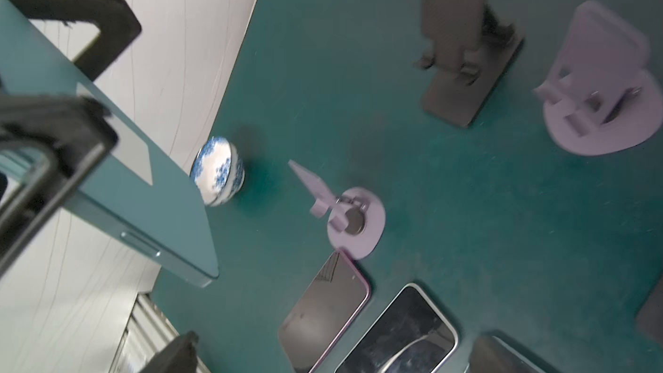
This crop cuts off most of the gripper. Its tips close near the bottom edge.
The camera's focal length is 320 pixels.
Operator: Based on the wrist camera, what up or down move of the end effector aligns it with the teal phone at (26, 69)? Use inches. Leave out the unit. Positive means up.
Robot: 2.7
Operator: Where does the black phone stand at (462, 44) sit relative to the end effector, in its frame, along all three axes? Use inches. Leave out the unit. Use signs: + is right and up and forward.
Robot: [5.1, 2.0, 10.3]
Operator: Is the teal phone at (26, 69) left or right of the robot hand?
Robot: left
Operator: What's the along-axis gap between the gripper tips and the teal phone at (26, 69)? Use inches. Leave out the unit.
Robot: 1.7
